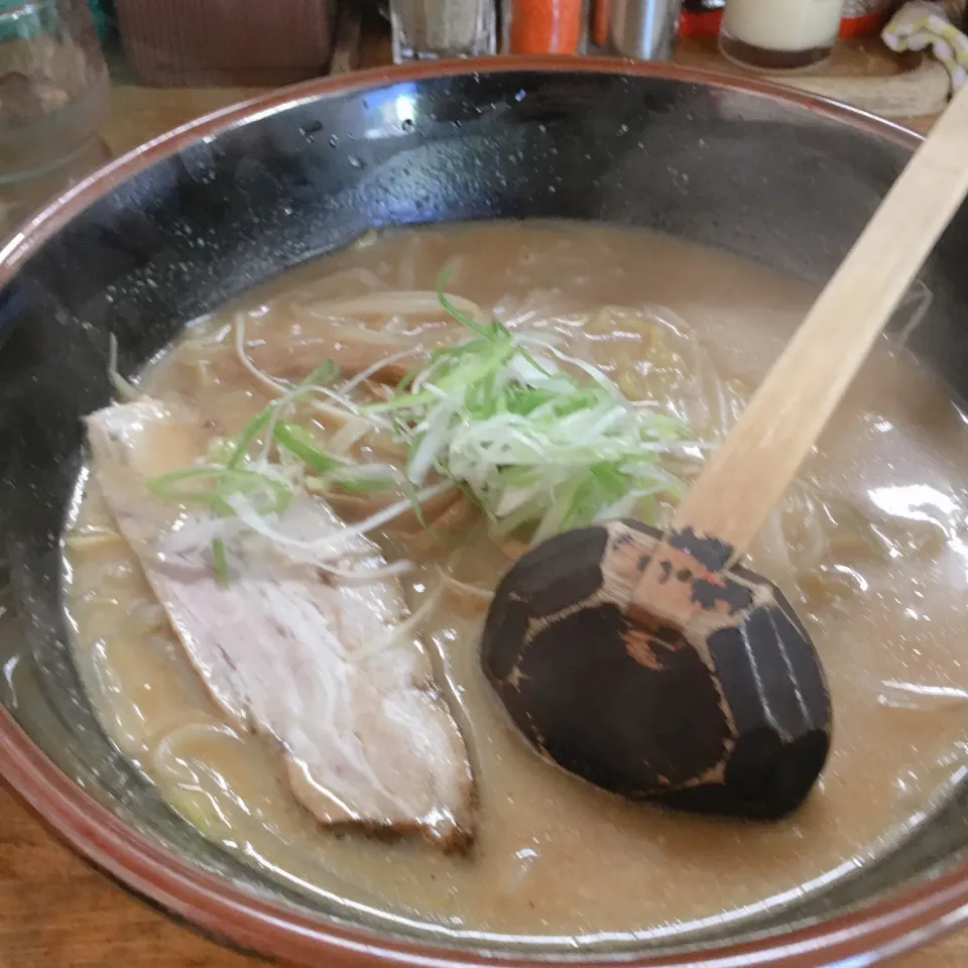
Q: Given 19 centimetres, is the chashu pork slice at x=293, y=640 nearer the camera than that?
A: no
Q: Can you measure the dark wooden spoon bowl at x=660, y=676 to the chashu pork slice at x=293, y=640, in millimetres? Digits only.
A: 72
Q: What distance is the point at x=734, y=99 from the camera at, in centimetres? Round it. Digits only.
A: 33
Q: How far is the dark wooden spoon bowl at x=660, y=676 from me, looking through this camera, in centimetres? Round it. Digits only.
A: 24
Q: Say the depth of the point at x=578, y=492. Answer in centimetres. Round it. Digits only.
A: 29
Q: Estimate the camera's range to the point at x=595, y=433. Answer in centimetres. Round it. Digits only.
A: 29
